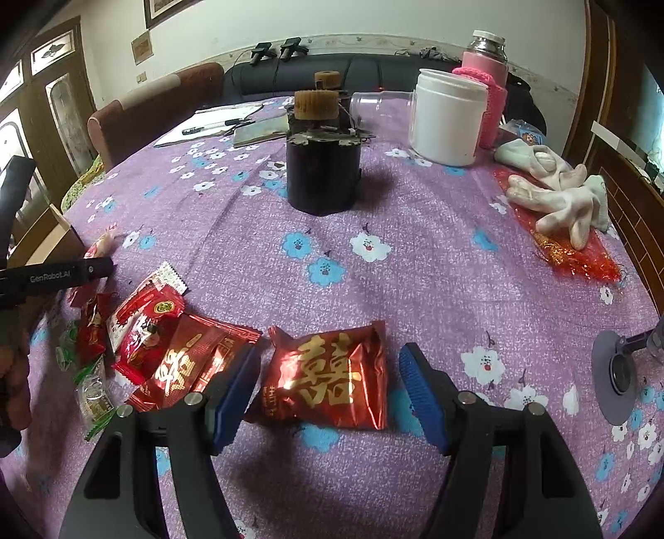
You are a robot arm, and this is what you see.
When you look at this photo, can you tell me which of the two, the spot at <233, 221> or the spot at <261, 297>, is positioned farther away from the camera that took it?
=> The spot at <233, 221>.
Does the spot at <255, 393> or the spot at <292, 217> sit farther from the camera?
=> The spot at <292, 217>.
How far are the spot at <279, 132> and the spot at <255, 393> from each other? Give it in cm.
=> Approximately 33.2 cm.
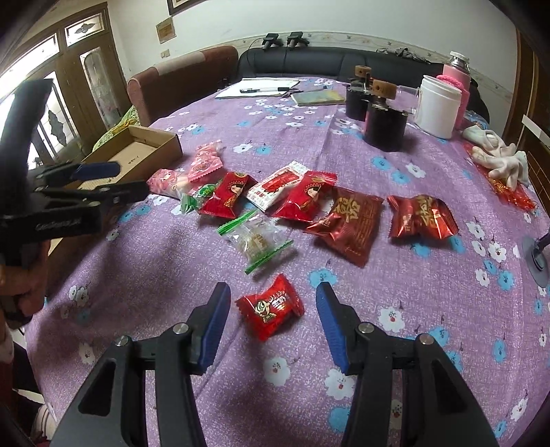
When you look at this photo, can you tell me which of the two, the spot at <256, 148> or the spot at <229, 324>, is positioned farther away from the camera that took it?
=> The spot at <256, 148>.
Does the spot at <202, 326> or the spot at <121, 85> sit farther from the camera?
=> The spot at <121, 85>.
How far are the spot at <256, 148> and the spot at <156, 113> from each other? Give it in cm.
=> Approximately 127.1 cm.
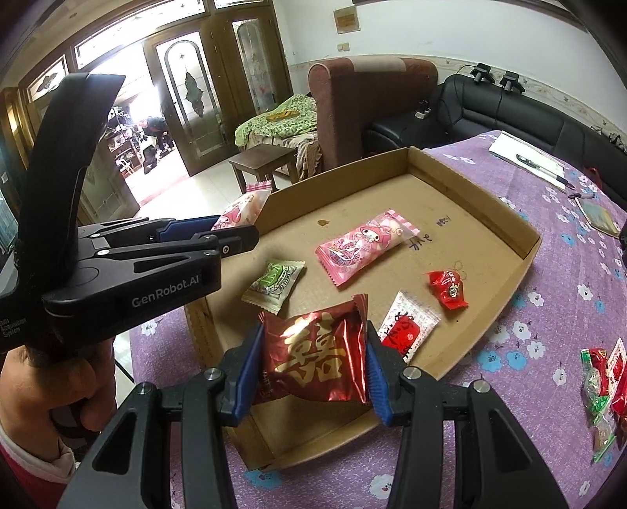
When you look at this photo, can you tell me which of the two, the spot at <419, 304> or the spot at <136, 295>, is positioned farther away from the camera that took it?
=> The spot at <419, 304>.
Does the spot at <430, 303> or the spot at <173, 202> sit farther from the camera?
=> The spot at <173, 202>.
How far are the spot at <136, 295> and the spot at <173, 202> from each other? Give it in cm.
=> Approximately 256.7 cm.
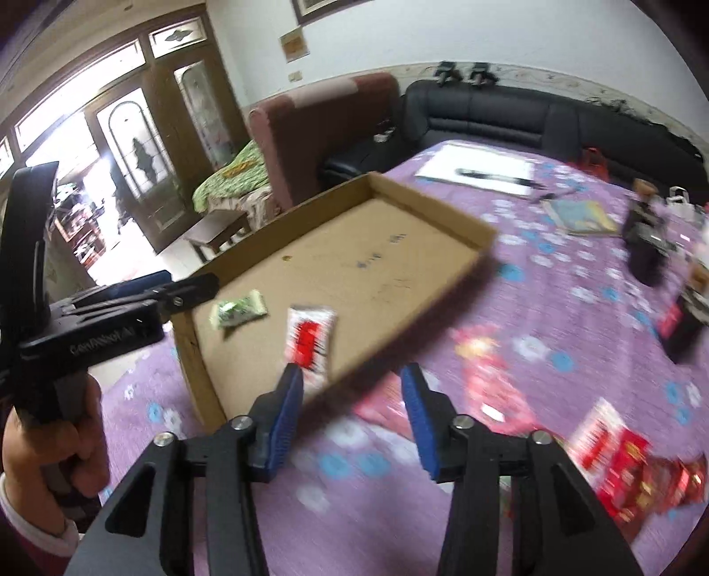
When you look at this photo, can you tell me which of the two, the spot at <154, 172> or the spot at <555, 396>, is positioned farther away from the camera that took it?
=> The spot at <154, 172>.
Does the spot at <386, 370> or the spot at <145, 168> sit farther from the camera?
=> The spot at <145, 168>.
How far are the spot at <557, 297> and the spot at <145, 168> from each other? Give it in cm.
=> Approximately 316.3 cm.
